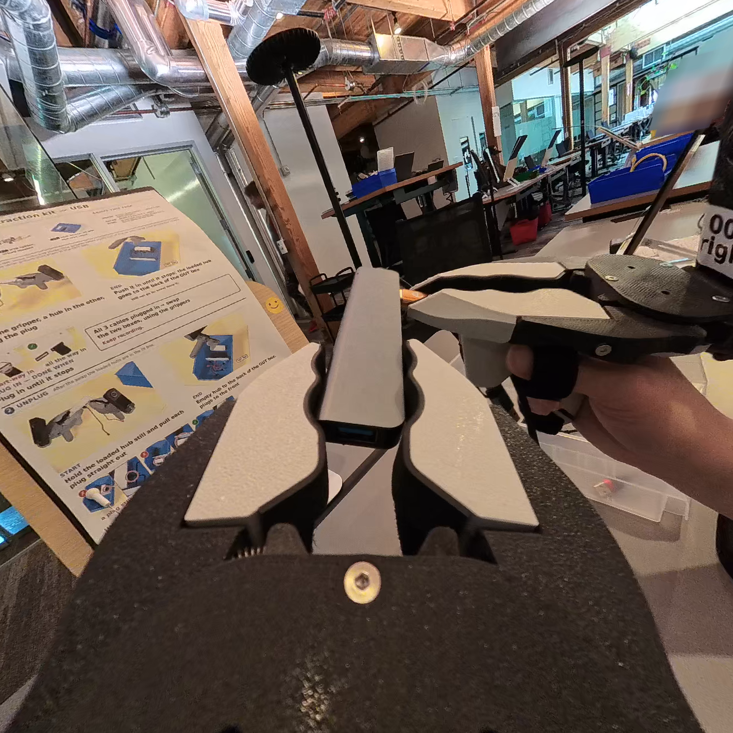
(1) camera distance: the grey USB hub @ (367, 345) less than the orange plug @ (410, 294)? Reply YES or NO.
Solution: YES
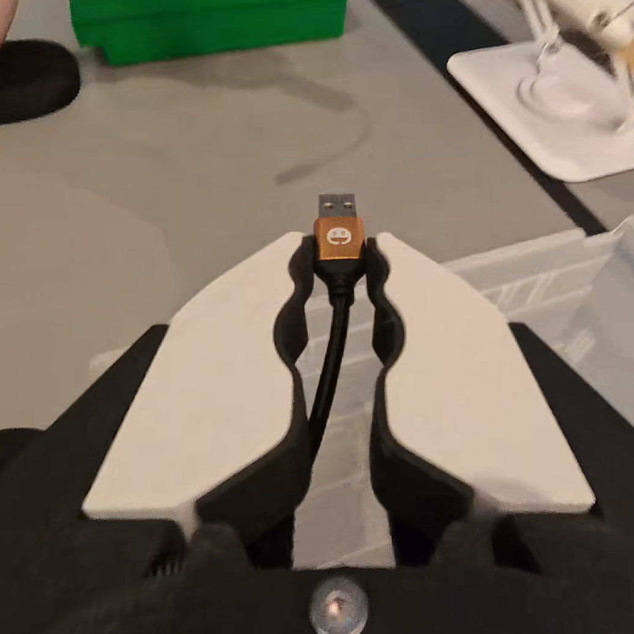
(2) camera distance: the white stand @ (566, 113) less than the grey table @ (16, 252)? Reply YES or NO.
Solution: NO
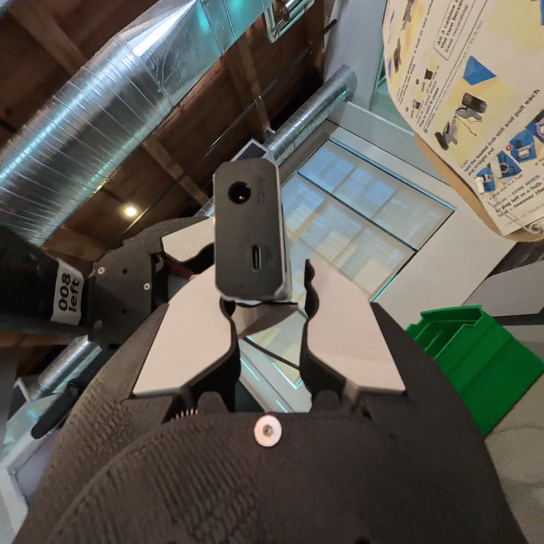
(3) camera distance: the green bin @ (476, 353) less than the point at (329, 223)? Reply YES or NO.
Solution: YES
